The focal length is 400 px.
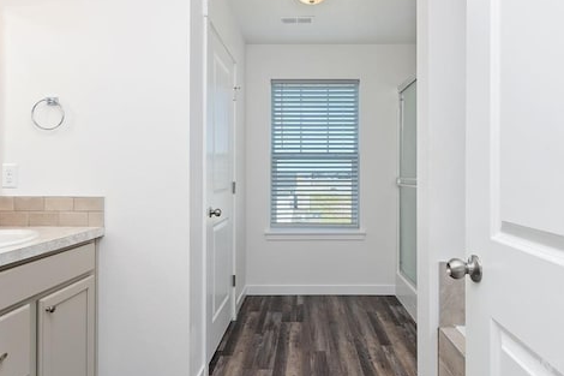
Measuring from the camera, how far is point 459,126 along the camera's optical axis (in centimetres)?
190

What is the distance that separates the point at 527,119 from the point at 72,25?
6.90 ft

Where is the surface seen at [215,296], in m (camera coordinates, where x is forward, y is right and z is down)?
(2.67, -0.43, 0.70)

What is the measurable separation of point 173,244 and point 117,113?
0.71 meters

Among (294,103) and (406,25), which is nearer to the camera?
(406,25)

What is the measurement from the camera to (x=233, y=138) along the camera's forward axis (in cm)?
331

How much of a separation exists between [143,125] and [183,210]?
0.47 meters

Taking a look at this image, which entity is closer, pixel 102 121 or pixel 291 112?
pixel 102 121

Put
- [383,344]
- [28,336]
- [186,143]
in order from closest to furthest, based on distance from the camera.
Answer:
[28,336], [186,143], [383,344]

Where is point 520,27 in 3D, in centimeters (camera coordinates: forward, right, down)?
(73, 45, -30)

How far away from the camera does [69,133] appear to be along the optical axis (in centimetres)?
204

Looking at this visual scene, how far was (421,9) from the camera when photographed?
2.01 m

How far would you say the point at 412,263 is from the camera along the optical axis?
338 centimetres

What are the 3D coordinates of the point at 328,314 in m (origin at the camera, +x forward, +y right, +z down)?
(3.41, 0.39, 1.06)

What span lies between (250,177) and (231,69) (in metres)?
1.17

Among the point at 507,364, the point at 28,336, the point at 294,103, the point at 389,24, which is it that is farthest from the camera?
the point at 294,103

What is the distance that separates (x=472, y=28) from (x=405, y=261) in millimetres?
2970

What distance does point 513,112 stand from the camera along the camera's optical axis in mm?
762

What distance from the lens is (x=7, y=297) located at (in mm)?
1439

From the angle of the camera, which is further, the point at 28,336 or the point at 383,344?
the point at 383,344

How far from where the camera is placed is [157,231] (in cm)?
203

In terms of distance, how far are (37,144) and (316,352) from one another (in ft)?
6.65

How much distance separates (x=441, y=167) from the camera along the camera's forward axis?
190 cm
